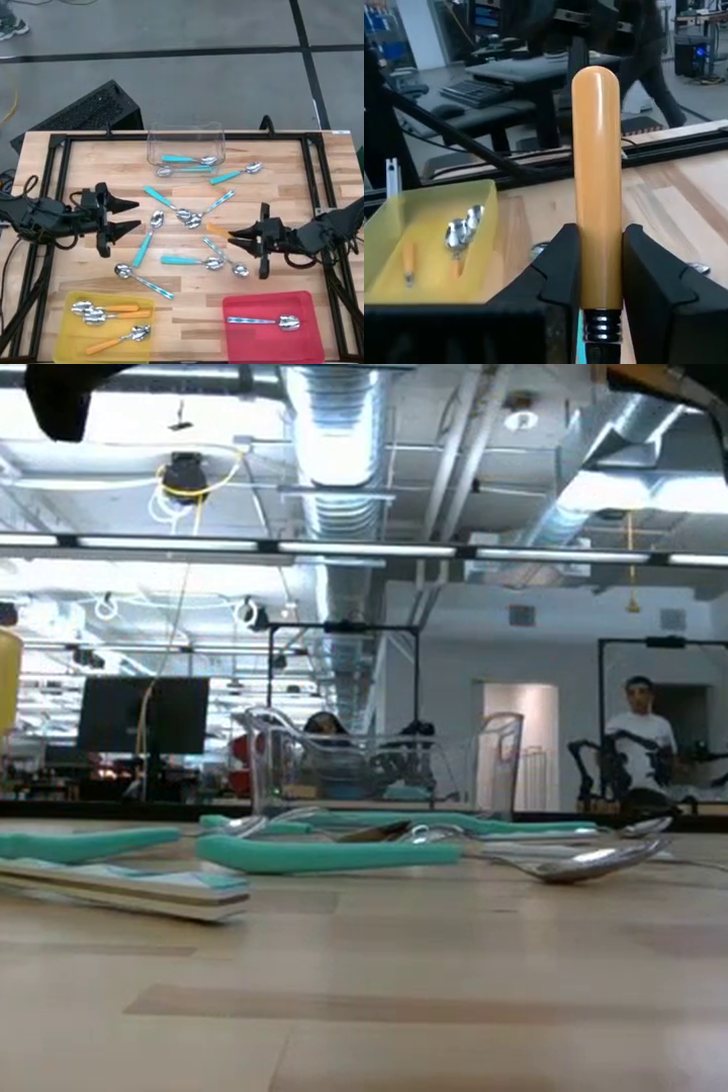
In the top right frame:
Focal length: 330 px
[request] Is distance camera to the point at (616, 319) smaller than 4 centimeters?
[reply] No
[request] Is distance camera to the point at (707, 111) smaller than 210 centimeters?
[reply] No
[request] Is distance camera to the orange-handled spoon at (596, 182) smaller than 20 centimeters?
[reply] Yes
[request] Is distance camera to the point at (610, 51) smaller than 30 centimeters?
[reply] No
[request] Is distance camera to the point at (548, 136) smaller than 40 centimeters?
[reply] No
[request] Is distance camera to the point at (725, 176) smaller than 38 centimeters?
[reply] No
